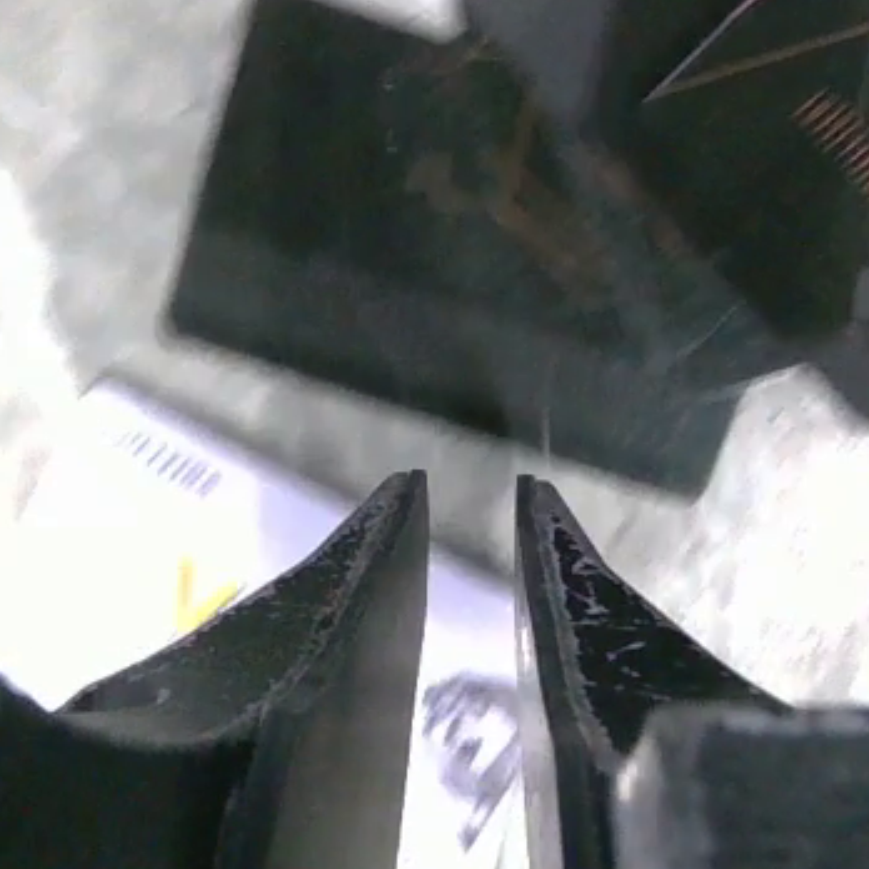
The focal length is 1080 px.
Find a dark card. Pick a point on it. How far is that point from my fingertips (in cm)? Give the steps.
Where the fingertips would meet: at (469, 500), depth ≈ 14.9 cm
Dark card: at (440, 260), depth ≈ 15.6 cm
Forward = object depth − fingertip depth = 15.6 − 14.9 = 0.7 cm
Right of the fingertips ≈ -0.5 cm
Down from the fingertips ≈ -3.4 cm
Straight-line distance = √(forward² + right² + down²) = √(0.7² + (-0.5)² + (-3.4)²) = 3.5 cm
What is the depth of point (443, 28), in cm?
14.9
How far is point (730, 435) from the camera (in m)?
0.165
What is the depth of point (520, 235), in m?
0.156
